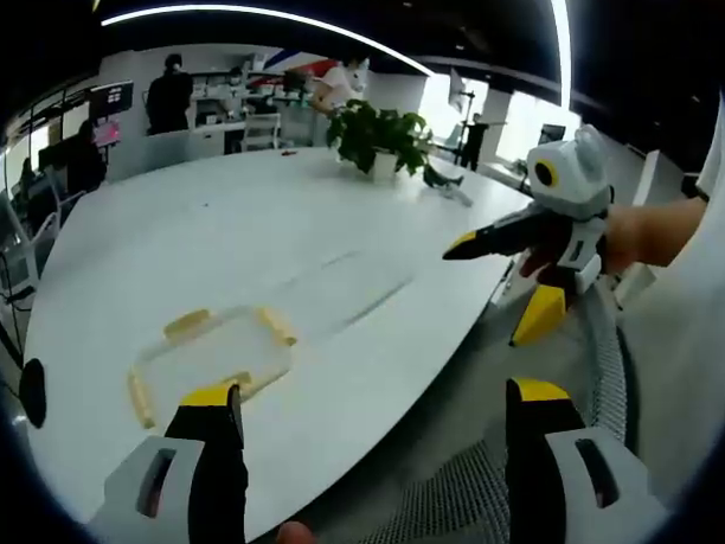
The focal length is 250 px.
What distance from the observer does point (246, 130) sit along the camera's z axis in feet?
7.649

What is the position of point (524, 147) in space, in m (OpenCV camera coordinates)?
(3.345, -2.601, 3.972)

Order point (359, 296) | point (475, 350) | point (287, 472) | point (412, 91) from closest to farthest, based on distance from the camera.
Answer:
point (287, 472) → point (475, 350) → point (359, 296) → point (412, 91)

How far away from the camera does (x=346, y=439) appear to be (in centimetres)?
19.1

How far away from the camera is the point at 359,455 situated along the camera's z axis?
0.587ft

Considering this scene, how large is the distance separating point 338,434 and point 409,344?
5.64 inches

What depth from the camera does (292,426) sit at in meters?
0.192

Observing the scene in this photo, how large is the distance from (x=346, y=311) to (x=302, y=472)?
0.683ft

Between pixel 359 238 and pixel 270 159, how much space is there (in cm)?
72.9

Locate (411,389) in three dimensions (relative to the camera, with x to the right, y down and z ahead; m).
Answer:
(0.051, 0.126, 0.245)

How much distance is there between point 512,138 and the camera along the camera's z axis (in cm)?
407.7

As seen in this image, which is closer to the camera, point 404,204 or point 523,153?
point 404,204

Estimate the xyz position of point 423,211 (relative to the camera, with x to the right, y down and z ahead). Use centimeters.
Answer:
(17.3, -17.2, 68.9)

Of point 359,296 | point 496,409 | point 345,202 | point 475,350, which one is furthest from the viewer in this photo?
point 345,202

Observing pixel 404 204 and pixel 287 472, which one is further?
pixel 404 204

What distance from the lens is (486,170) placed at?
12.280 feet

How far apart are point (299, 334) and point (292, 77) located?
444.3cm

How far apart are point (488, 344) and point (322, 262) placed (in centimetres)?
27.8

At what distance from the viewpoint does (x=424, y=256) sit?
477 mm

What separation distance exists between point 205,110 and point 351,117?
13.564ft

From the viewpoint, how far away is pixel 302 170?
847 mm

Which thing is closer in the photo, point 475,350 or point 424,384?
point 424,384

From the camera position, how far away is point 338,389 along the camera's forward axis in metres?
0.233
